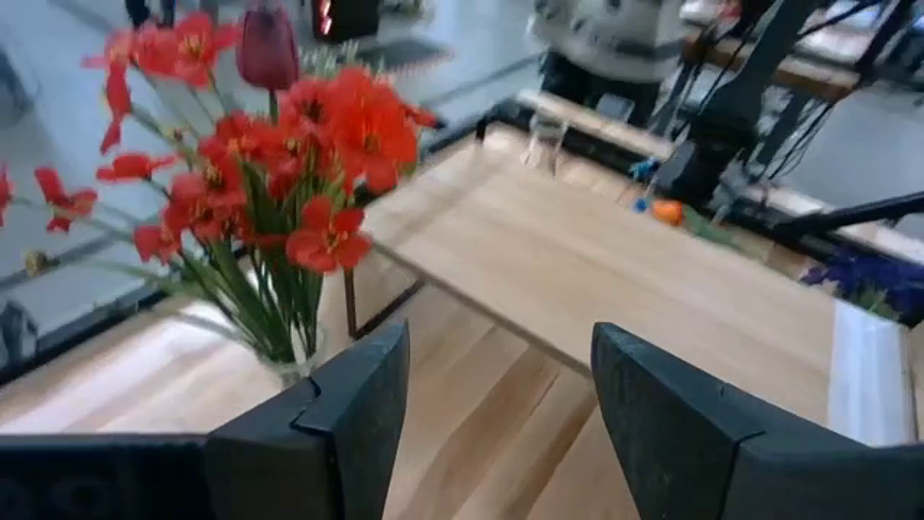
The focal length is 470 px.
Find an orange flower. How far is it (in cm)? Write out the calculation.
Position in the image: (328, 246)
Edges: (318, 272), (341, 210)
Size in pixels = √((341 - 318)² + (272 - 210)²) = 66 px
Physical size ≈ 2.8 cm
Depth = focal length · physical size / size in pixels = 470 · 2.8 / 66 = 19.9 cm
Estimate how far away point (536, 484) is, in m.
0.385
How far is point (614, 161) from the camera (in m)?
0.794
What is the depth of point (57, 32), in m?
2.989
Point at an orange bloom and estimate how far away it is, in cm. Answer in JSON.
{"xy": [133, 166], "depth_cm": 24.1}
